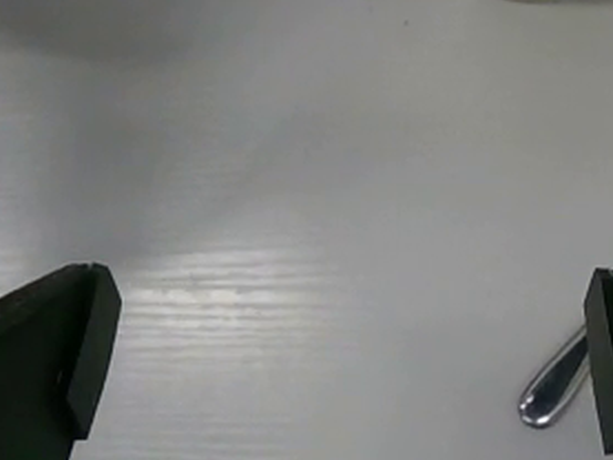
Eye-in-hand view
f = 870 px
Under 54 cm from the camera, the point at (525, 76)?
yes

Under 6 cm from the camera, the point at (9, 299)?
no

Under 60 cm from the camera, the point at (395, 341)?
yes

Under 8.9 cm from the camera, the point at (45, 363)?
no

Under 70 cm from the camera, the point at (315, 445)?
yes

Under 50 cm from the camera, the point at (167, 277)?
yes

